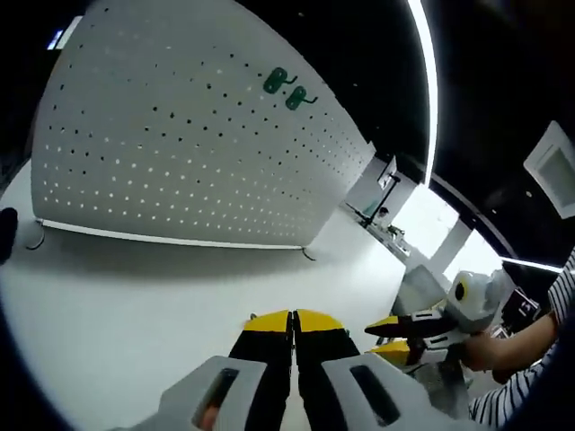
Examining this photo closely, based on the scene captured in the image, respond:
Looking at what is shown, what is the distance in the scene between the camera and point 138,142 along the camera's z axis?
0.166m

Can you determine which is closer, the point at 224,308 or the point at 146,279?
the point at 146,279

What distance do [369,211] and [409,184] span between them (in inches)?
155.97

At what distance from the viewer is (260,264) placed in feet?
1.338

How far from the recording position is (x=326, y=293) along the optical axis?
0.451m

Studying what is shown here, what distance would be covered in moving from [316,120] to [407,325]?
0.363 metres

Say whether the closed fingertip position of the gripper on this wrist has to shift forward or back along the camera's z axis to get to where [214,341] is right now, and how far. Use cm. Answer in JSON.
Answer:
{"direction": "forward", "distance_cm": 7.1}

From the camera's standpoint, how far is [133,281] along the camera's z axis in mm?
182

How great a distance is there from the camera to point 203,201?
286 mm

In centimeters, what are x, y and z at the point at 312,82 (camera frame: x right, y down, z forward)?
(3.8, -22.9, 25.1)

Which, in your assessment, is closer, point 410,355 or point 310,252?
point 410,355

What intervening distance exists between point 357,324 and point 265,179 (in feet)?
1.300

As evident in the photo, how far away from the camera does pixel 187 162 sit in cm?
22.8

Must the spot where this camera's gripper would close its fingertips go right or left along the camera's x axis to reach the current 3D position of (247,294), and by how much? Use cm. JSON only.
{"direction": "left", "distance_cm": 7.0}

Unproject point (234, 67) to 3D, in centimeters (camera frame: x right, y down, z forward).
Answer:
(-7.1, -19.6, 17.7)

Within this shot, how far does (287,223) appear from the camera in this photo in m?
0.467

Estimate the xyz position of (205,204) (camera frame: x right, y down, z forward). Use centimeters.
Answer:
(-13.8, -2.7, 29.1)

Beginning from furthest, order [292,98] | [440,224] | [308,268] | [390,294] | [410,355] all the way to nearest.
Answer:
[440,224], [390,294], [308,268], [292,98], [410,355]

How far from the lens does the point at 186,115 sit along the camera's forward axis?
0.612 ft

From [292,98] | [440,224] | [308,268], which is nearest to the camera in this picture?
[292,98]

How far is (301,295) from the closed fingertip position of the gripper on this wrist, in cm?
28.9

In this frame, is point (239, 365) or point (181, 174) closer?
point (239, 365)

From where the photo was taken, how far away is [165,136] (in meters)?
0.187

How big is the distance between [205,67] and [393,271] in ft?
4.390

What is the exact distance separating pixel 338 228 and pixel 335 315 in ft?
2.670

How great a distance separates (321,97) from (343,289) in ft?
1.618

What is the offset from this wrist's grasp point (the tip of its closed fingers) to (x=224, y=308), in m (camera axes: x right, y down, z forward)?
(-0.095, 0.080, 0.128)
